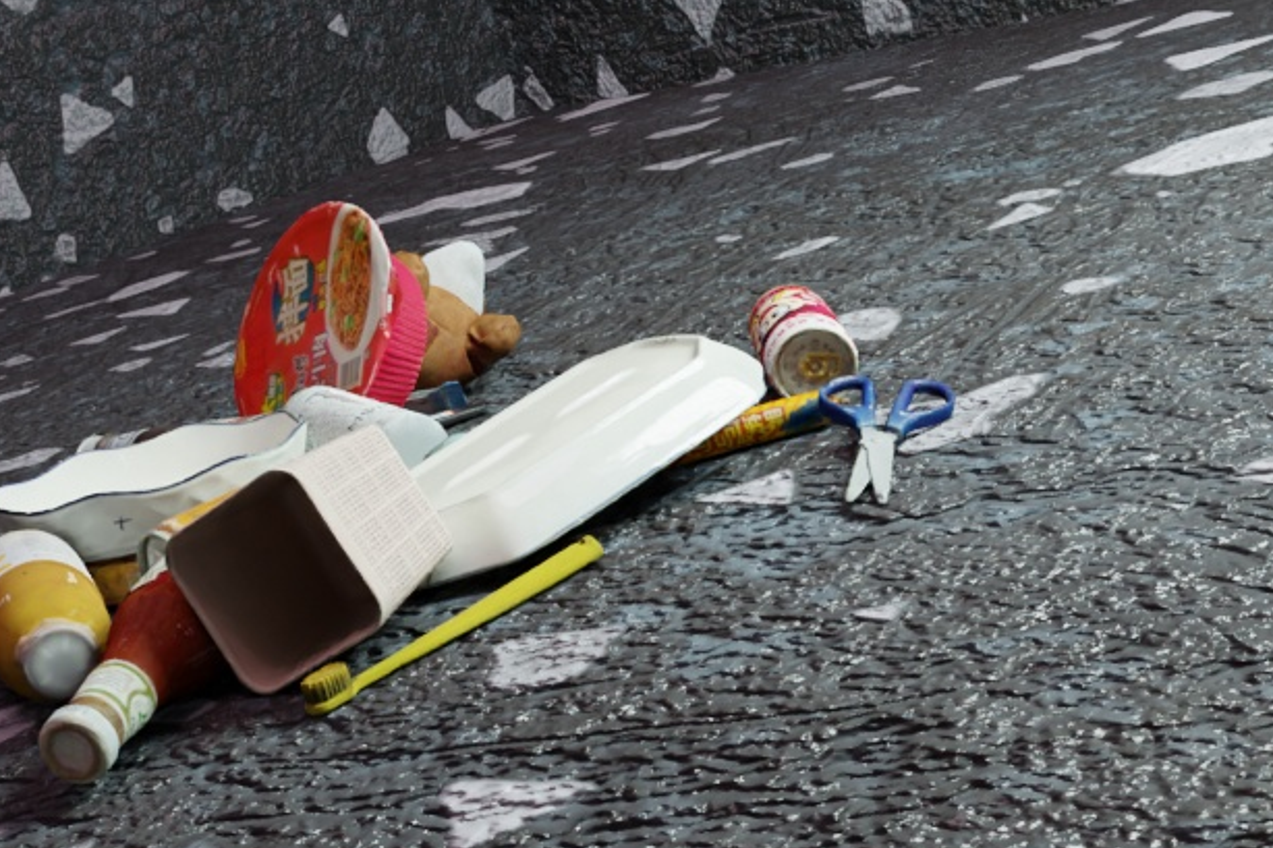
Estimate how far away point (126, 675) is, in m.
0.890
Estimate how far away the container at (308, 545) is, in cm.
93.2
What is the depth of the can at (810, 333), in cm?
117.1
